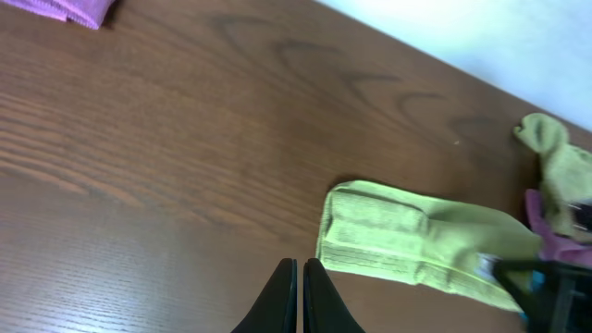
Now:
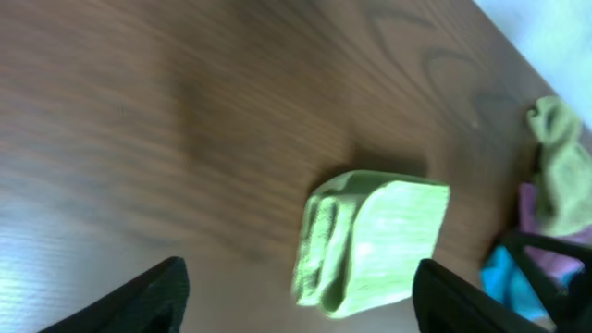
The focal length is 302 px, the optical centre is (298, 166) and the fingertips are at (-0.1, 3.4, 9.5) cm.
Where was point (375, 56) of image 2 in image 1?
[357, 106]
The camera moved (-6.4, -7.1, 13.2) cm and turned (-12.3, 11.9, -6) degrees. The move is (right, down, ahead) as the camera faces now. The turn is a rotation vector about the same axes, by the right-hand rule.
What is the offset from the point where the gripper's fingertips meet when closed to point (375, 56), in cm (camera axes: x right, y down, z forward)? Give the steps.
Match in image 1: (357, 106)
Lens distortion: small
Corrected for the turn = (357, 106) rotated by (12.3, -11.9, 6) degrees = (305, 40)
Parallax in x = 305 - 375 = -70 px
Pixels from centre = 305 - 298 = 7 px
Depth = (focal length · move right - pixels from centre · move ahead) / parallax = (302 · (-6.4) - 7 · 13.2) / (-70) = (-1932.8 - 92.4) / (-70) = -2025.2 / (-70) = 28.9 cm
Right of the camera = (x - centre x) · depth / focal length = (375 - 298) · 28.9 / 302 = 7.4 cm
Down from the camera = (y - centre y) · depth / focal length = (56 - 166) · 28.9 / 302 = -10.5 cm
Offset = (right, down, depth) - fingertips = (7.4, -10.5, 28.9) - (-0.1, 3.4, 9.5) = (7.5, -13.9, 19.4) cm
Would closing now pinch that exact spot? no
